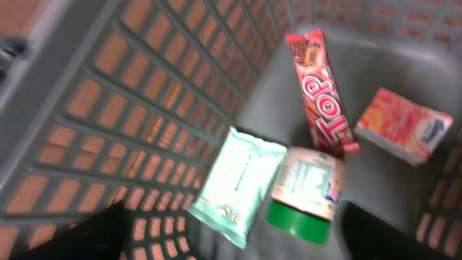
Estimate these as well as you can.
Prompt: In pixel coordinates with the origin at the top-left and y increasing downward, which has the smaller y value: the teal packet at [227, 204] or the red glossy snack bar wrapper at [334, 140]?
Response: the red glossy snack bar wrapper

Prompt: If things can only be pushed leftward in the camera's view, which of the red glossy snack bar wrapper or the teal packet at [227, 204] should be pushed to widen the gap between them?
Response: the teal packet

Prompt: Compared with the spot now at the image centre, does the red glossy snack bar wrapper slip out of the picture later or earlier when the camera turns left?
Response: earlier

